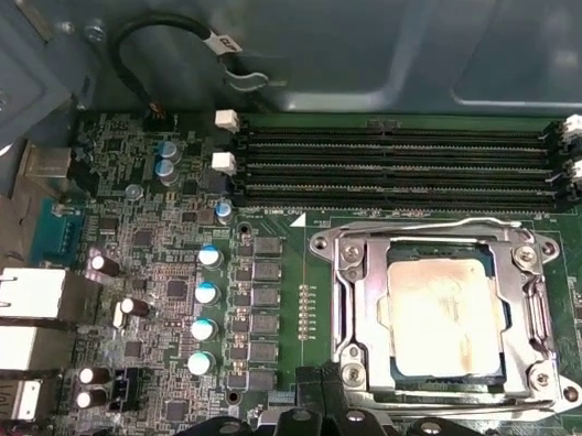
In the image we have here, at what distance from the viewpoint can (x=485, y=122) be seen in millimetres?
196

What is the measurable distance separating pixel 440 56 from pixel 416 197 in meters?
0.057

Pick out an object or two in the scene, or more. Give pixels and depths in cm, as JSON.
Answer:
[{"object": "thin locking lever", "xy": [437, 226], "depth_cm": 17.9}]

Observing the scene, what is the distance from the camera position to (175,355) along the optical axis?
0.170 metres

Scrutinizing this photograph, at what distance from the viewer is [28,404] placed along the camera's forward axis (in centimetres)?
15.2

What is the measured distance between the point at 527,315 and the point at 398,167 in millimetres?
77

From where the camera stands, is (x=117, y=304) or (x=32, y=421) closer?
(x=32, y=421)

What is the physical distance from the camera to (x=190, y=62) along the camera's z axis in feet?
0.565

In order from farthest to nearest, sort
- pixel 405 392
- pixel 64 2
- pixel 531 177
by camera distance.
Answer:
1. pixel 531 177
2. pixel 405 392
3. pixel 64 2

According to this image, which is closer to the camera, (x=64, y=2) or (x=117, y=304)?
(x=64, y=2)

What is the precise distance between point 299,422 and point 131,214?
12.0 centimetres

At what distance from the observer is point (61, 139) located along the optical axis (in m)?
0.188

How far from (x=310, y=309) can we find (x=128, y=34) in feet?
0.400

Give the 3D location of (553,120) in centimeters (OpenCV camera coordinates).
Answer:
(12.0, -4.5, 19.7)

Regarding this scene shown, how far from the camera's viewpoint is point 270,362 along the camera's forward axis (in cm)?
16.5

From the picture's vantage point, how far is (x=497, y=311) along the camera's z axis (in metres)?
0.166

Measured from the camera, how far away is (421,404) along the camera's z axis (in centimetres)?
15.9

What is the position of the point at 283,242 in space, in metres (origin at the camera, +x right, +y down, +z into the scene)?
(-0.003, 0.010, 0.183)
